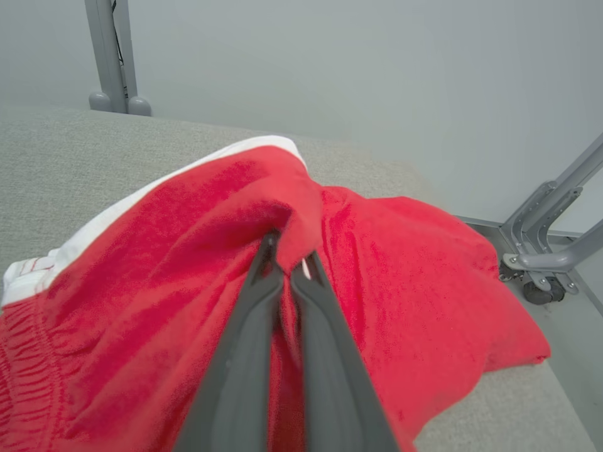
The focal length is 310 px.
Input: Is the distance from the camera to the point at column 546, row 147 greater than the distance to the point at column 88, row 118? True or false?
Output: true
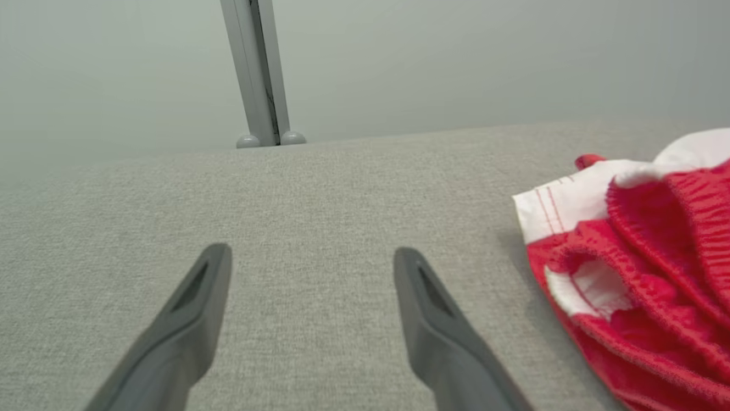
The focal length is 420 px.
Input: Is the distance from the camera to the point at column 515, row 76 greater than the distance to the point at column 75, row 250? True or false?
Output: true
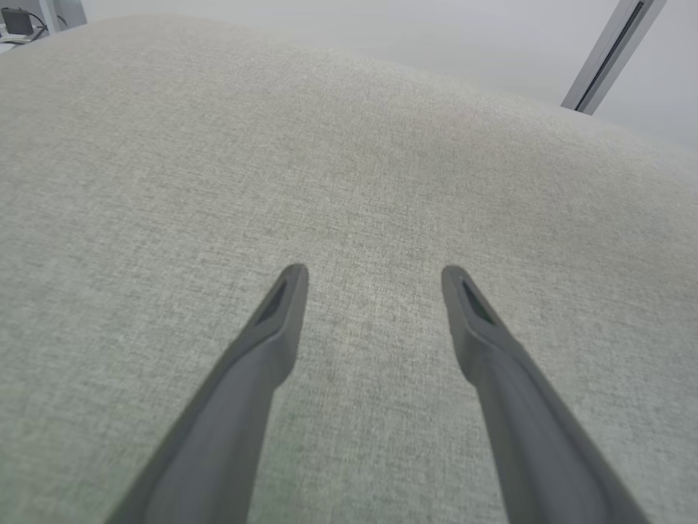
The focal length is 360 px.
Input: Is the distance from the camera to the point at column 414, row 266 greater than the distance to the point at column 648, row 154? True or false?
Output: false
